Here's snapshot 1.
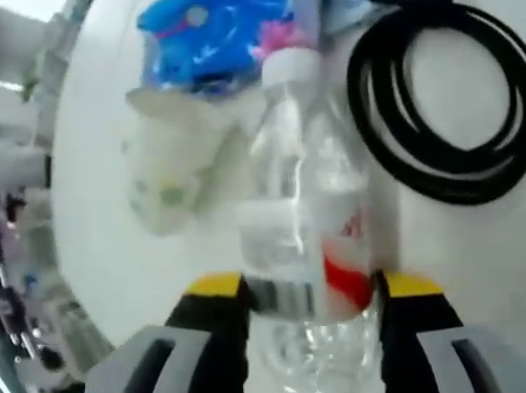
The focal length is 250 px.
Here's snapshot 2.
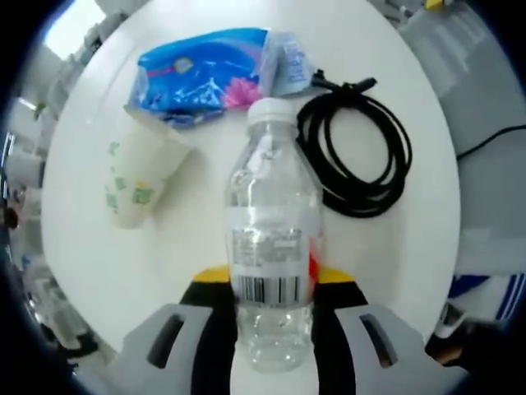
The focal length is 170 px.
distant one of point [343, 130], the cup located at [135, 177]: Point [343, 130]
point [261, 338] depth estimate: 68 mm
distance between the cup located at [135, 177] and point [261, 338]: 120 mm
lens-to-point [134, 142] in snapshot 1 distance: 116 mm
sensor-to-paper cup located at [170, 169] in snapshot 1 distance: 133 mm
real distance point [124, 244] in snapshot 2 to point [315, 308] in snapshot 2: 195 mm
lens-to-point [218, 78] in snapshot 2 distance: 119 mm
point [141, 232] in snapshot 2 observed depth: 137 mm
